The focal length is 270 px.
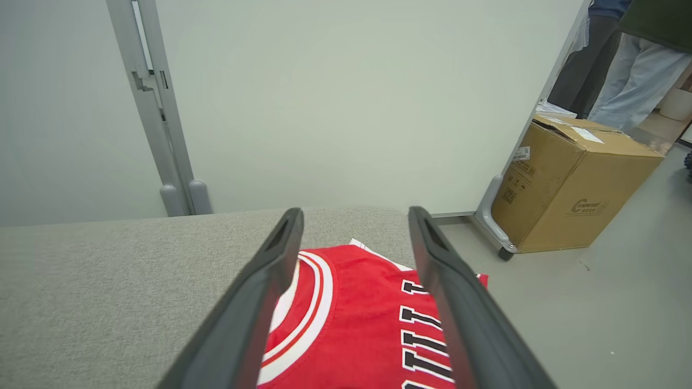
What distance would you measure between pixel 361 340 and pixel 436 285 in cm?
13.9

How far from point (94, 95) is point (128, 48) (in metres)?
0.110

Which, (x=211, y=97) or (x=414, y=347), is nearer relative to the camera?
(x=414, y=347)

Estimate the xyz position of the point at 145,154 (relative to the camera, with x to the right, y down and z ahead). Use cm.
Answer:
(-41.4, -12.3, 53.5)

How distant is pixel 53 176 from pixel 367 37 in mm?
690

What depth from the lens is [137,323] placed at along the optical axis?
0.228 m

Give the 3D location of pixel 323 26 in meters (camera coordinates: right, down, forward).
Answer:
(-0.045, -0.350, 0.490)

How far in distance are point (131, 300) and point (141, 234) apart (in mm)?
106

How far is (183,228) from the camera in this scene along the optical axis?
0.338 meters

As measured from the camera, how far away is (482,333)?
0.062 metres

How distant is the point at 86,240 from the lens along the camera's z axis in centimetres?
29.9

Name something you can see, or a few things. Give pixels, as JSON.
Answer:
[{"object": "cardboard box", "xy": [573, 189]}]

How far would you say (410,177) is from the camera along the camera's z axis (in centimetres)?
74.1

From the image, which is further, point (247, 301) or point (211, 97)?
point (211, 97)

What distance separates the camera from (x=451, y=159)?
0.734 metres

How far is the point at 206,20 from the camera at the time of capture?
442 mm

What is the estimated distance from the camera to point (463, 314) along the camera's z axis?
0.067 meters
